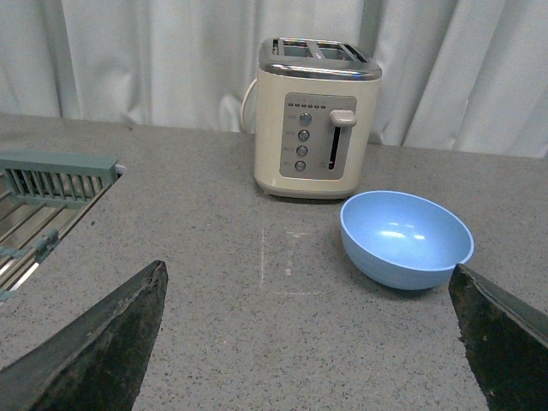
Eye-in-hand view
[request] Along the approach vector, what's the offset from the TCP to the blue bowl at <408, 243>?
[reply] 26.1 cm or so.
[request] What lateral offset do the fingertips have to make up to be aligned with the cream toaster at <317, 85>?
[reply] 4.1 cm to the right.
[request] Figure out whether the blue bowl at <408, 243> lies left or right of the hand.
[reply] That's right.
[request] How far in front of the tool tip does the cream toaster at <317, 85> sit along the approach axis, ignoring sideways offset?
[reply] 34.0 cm along the approach axis.
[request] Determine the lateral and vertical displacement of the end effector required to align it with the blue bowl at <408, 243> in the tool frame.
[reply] Shift 15.4 cm to the right and 17.6 cm down.
